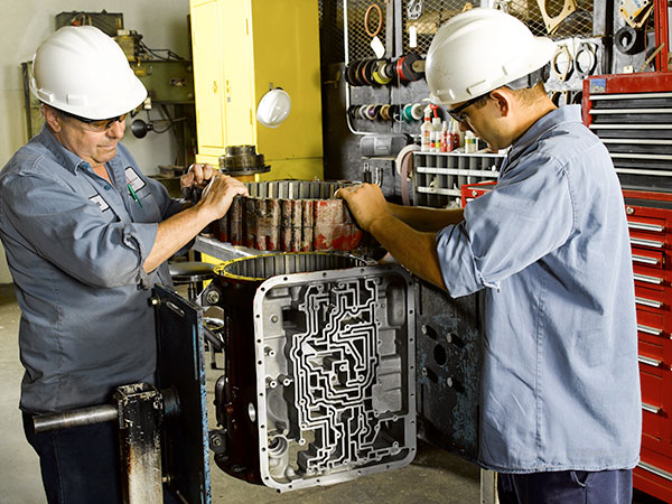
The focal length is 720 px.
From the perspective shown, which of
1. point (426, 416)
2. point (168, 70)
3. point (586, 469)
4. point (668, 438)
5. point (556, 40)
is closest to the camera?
point (586, 469)

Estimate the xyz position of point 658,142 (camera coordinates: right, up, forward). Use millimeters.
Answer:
(960, 326, 2162)

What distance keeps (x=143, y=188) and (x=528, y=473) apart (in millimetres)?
1045

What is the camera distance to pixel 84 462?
151 cm

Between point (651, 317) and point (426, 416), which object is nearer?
point (426, 416)

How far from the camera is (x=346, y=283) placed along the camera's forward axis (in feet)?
4.65

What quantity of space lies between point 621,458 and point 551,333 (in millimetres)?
262

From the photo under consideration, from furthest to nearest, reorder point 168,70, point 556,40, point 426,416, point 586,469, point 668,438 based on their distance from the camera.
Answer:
point 168,70
point 556,40
point 668,438
point 426,416
point 586,469

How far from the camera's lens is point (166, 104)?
580 cm

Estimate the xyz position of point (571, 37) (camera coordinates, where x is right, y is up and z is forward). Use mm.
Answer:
(951, 865, 2924)

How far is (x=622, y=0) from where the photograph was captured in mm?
2605

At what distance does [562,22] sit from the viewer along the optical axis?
116 inches

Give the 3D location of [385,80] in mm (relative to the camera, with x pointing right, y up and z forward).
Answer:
(270, 931, 3926)

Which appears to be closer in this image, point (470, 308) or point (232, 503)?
point (470, 308)

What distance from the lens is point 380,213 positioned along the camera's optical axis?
1.43m

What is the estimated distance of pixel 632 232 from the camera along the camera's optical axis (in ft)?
7.23

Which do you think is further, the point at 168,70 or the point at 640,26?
the point at 168,70

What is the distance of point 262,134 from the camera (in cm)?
437

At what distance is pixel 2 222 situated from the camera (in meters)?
1.43

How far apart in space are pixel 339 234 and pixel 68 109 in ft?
1.93

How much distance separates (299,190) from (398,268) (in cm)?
48

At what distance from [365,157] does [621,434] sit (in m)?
2.67

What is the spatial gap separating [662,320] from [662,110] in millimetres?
629
